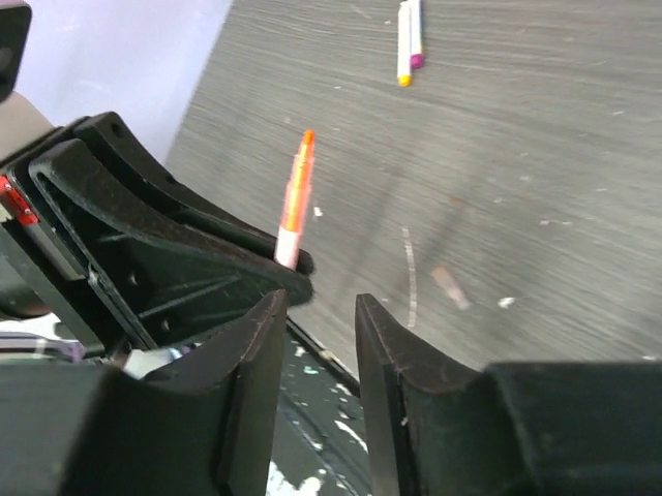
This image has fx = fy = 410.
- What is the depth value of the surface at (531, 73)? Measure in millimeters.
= 285
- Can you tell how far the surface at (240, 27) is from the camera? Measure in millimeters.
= 533
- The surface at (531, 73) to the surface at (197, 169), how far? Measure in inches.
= 16
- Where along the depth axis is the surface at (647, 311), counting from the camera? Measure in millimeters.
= 223
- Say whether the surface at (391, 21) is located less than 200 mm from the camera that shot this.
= no
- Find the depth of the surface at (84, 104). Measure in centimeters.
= 55
